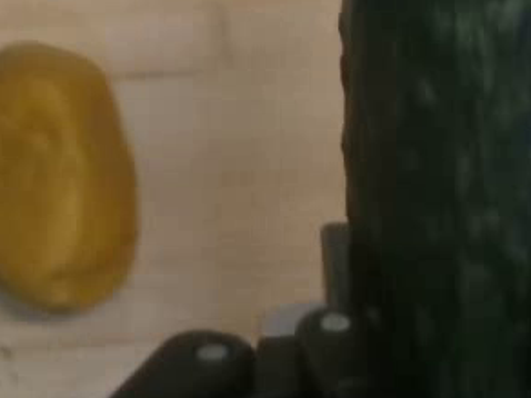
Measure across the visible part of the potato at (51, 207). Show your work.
Actual span ≈ 9.0 cm
Edge pixels: (5, 47), (80, 309)
Apparent span = sqrt((80 - 5)^2 + (309 - 47)^2) = 273 px
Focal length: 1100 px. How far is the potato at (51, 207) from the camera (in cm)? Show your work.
Depth = focal length * actual span / apparent span = 1100 * 9.0 / 273 = 36.3 cm
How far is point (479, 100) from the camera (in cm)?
14.8
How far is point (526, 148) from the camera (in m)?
0.152
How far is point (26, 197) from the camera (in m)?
0.344
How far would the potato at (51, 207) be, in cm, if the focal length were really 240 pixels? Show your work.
Depth = focal length * actual span / apparent span = 240 * 9.0 / 273 = 7.9 cm
